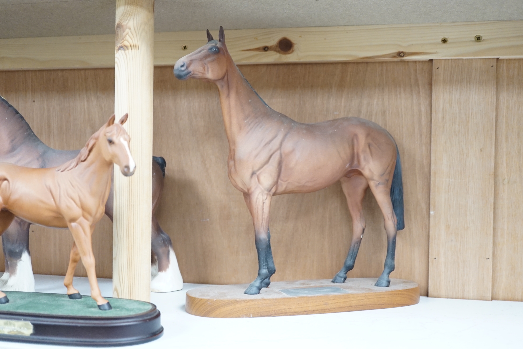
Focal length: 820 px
Prompt: The bay horse figurine at pixel 299,158 is how far from the camera? Give it in meters.
Response: 0.999 m

Prompt: distance from camera to the metal nameplate on base at pixel 313,291? Give it in meters.
Response: 0.989 m

Prompt: What's the z-distance of the oval wooden base at pixel 300,298 from the camera? Give it in meters.
Response: 0.958 m

